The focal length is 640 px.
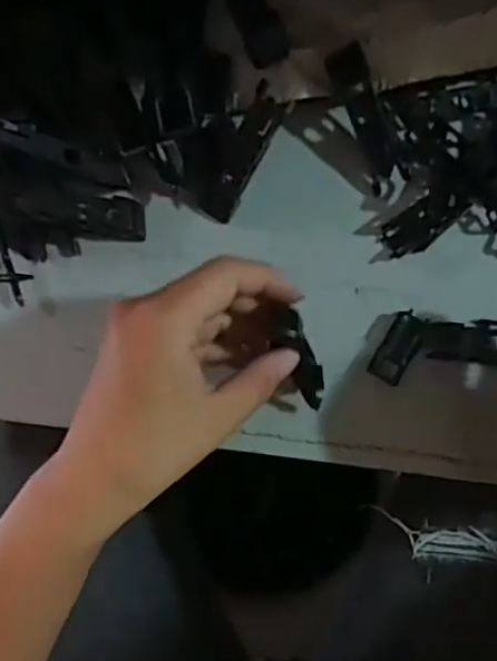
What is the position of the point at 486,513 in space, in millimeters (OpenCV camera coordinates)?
(183, 140, 456)

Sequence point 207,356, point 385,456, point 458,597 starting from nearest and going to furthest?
point 207,356 < point 385,456 < point 458,597

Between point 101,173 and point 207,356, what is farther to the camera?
point 101,173

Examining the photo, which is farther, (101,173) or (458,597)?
(458,597)

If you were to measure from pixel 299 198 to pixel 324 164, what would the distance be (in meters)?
0.022

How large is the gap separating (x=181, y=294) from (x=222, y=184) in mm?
113

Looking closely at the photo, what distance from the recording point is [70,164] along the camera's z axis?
353 mm

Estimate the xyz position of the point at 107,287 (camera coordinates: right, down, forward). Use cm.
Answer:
(-7.3, -1.7, 36.7)

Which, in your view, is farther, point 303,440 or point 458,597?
point 458,597

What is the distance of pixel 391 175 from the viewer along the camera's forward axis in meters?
0.376

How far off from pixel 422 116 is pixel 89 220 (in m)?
0.186

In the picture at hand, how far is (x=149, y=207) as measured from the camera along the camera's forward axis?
0.367m

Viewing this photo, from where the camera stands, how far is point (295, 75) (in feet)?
1.197

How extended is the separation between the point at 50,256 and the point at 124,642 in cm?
26.1

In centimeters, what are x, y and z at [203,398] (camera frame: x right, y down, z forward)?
(-1.9, 3.2, 27.5)

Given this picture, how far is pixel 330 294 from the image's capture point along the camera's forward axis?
0.362m

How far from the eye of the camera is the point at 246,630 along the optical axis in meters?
0.575

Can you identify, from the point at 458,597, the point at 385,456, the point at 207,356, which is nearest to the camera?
the point at 207,356

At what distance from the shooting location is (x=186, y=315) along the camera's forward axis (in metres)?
0.270

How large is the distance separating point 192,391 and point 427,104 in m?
0.217

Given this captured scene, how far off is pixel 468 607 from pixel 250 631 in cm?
23.9

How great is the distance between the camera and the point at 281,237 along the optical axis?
1.207 ft

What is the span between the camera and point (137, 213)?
36.6cm
